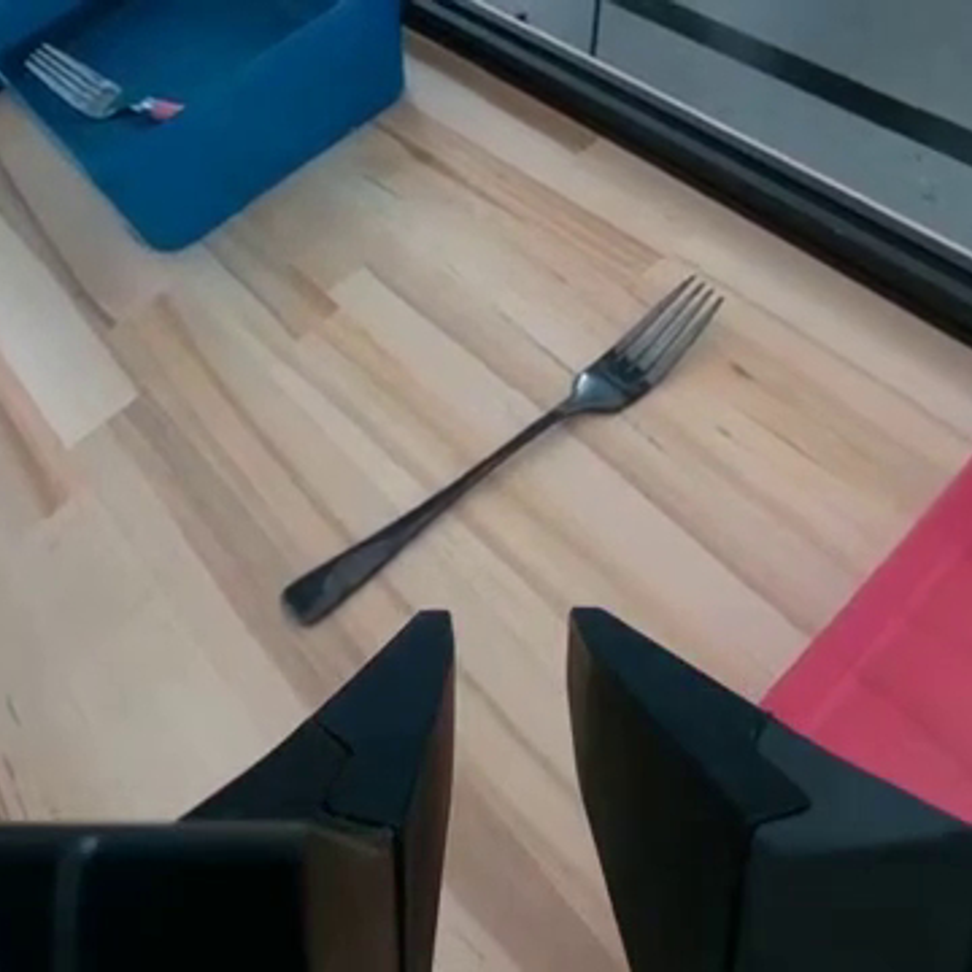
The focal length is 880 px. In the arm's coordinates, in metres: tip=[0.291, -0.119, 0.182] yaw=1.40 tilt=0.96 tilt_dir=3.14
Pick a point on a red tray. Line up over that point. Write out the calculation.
Red tray: pixel (943, 687)
Going straight down, the gripper lands at: (614, 888)
Offset right in the picture: about 0.107 m
Offset up in the picture: about 0.055 m
Picture right, in the arm's axes = (cos(yaw), sin(yaw)) = (cos(1.40), sin(1.40)) = (0.170, 0.985)
Picture up, in the arm's axes = (-sin(yaw), cos(yaw)) = (-0.985, 0.170)
Move = offset right * picture right + offset up * picture up = 0.107 * (0.170, 0.985) + 0.055 * (-0.985, 0.170) = (-0.036, 0.115) m
Target = tip + move = (0.291, -0.119) + (-0.036, 0.115) = (0.255, -0.004) m
Length of the move = sqrt((-0.036)^2 + 0.115^2) = 0.121 m
Lined up already (within 0.02 m)? 0.121 >= 0.02, so no
